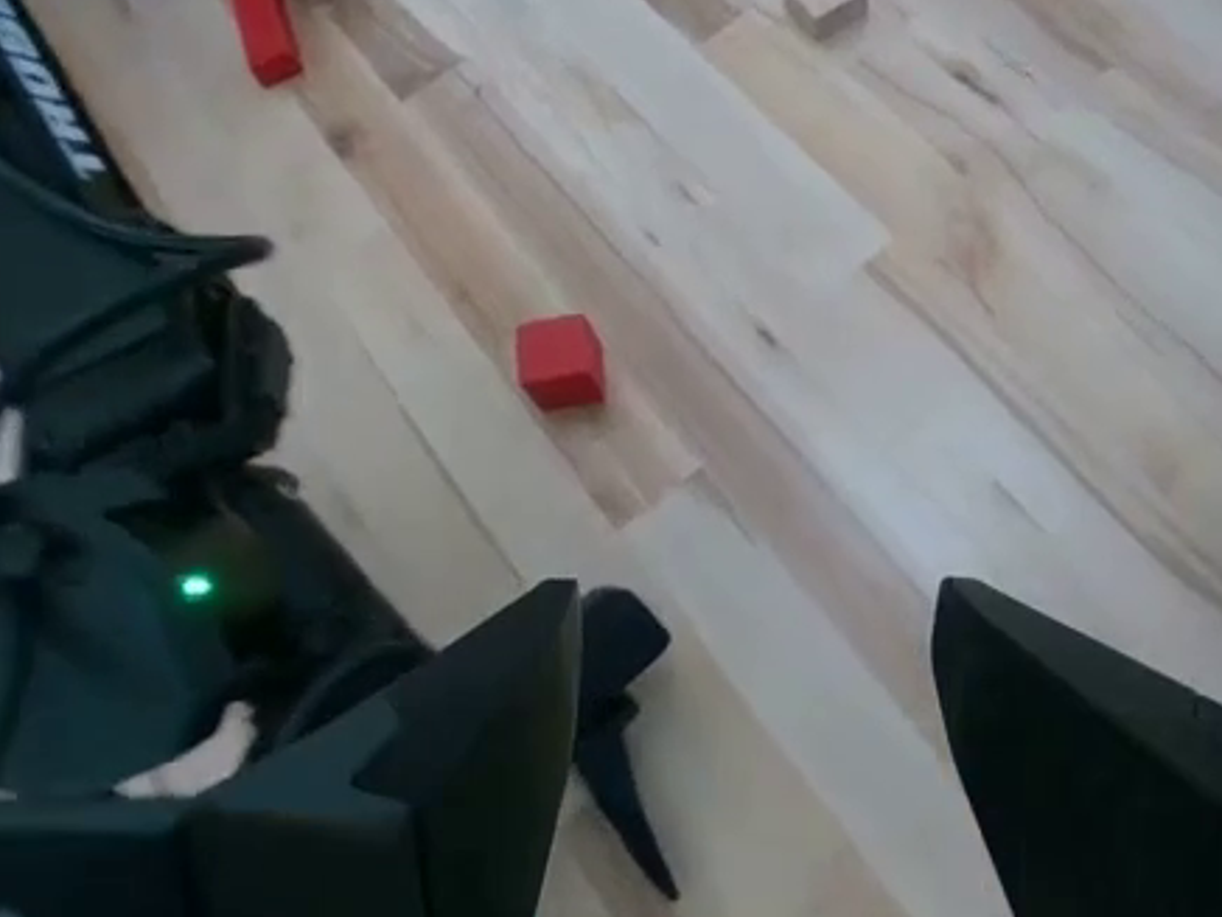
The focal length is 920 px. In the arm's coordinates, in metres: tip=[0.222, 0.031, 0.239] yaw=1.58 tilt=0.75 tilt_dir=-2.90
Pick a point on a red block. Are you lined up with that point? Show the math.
Red block: pixel (559, 343)
Going straight down, the gripper lands at: (845, 751)
Offset right in the picture ~ -0.107 m
Offset up in the picture ~ 0.162 m
Picture right, in the arm's axes = (cos(yaw), sin(yaw)) = (cos(1.58), sin(1.58)) = (-0.009, 1.000)
Picture up, in the arm's axes = (-sin(yaw), cos(yaw)) = (-1.000, -0.009)
Move = offset right * picture right + offset up * picture up = -0.107 * (-0.009, 1.000) + 0.162 * (-1.000, -0.009) = (-0.161, -0.108) m
Goal = tip + move = (0.222, 0.031) + (-0.161, -0.108) = (0.061, -0.077) m
Length of the move = sqrt((-0.161)**2 + (-0.108)**2) = 0.194 m
Lined up (within 0.02 m)? 0.194 >= 0.02, so no
